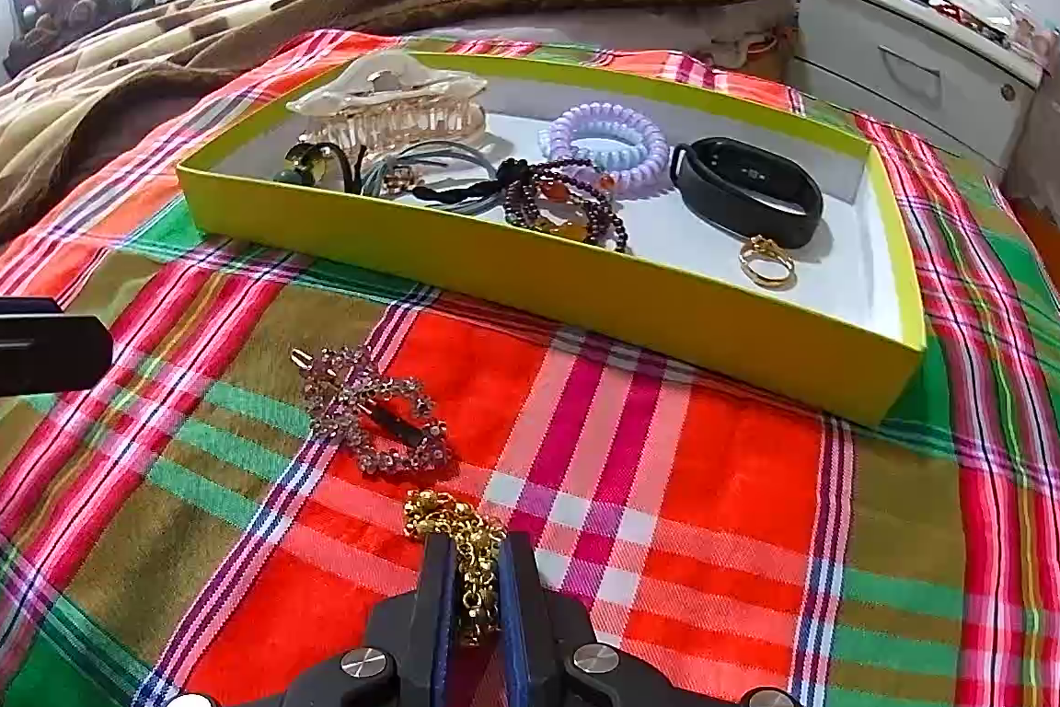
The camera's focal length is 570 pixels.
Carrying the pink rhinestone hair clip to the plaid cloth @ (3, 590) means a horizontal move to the left in the frame.
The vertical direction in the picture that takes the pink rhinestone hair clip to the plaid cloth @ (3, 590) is down.
